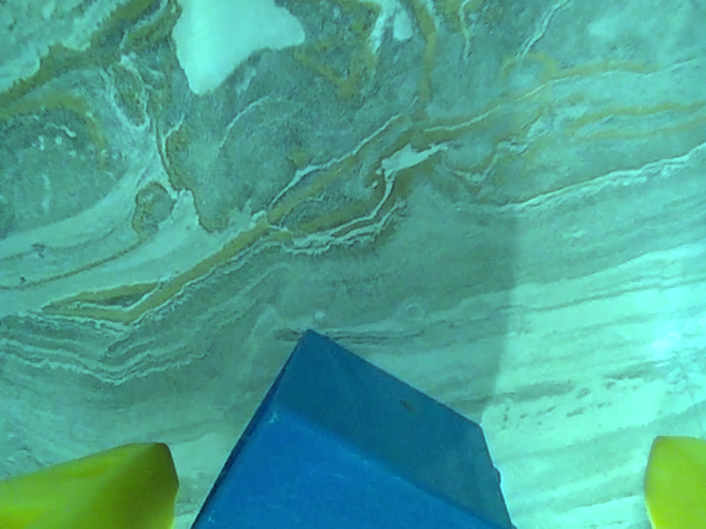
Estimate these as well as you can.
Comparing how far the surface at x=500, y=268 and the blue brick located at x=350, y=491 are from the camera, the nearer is the blue brick located at x=350, y=491.
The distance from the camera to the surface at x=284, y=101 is four inches.
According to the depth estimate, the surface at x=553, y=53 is four inches from the camera.
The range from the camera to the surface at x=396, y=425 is three inches.
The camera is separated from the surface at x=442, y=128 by four inches.
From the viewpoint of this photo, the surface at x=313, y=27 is four inches away.
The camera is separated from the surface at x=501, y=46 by four inches.
